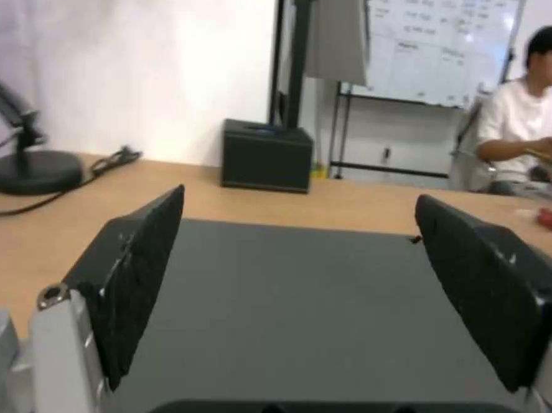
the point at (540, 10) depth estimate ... 299 cm
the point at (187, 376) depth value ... 29 cm
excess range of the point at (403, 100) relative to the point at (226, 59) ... 224 cm
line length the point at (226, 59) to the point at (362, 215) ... 42 cm
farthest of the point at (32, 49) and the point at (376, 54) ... the point at (376, 54)
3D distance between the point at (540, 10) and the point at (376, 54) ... 176 cm
